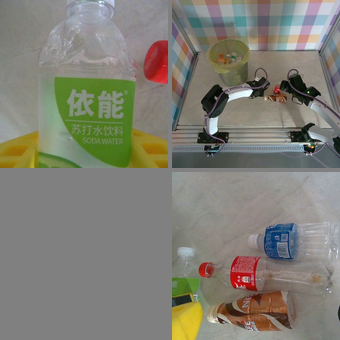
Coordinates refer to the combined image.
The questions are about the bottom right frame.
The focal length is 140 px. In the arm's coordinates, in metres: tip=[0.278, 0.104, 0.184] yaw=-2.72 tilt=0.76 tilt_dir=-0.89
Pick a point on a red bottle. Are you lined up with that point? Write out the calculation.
Red bottle: pixel (263, 277)
Where the gripper would land if lowered vertically: (289, 300)
Offset right in the picture ≈ -0.040 m
Offset up in the picture ≈ 0.037 m
Picture right, in the arm's axes = (cos(yaw), sin(yaw)) = (cos(-2.72), sin(-2.72)) = (-0.912, -0.409)
Picture up, in the arm's axes = (-sin(yaw), cos(yaw)) = (0.409, -0.912)
Move = offset right · picture right + offset up · picture up = -0.040 · (-0.912, -0.409) + 0.037 · (0.409, -0.912) = (0.052, -0.017) m
Goal = tip + move = (0.278, 0.104) + (0.052, -0.017) = (0.330, 0.087) m
Distance to move = √(0.052² + (-0.017)²) = 0.055 m
Lined up (within 0.02 m)? 0.055 ≥ 0.02, so no
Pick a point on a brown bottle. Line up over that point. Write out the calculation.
Brown bottle: pixel (254, 313)
Where the gripper would land if lowered vertically: (289, 300)
Offset right in the picture ≈ -0.052 m
Offset up in the picture ≈ -0.019 m
Picture right, in the arm's axes = (cos(yaw), sin(yaw)) = (cos(-2.72), sin(-2.72)) = (-0.912, -0.409)
Picture up, in the arm's axes = (-sin(yaw), cos(yaw)) = (0.409, -0.912)
Move = offset right · picture right + offset up · picture up = -0.052 · (-0.912, -0.409) + (-0.019) · (0.409, -0.912) = (0.040, 0.039) m
Goal = tip + move = (0.278, 0.104) + (0.040, 0.039) = (0.318, 0.143) m
Distance to move = √(0.040² + 0.039²) = 0.056 m
Lined up to begin with (within 0.02 m)? 0.056 ≥ 0.02, so no
